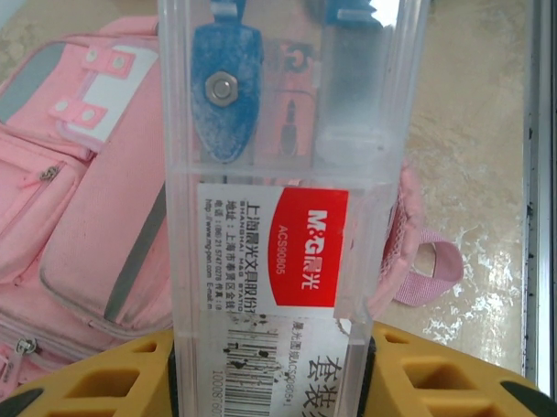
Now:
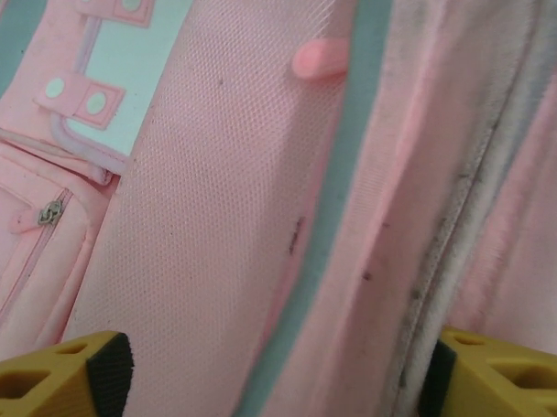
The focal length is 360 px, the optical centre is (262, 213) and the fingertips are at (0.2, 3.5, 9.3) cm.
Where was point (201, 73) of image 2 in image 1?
[153, 100]
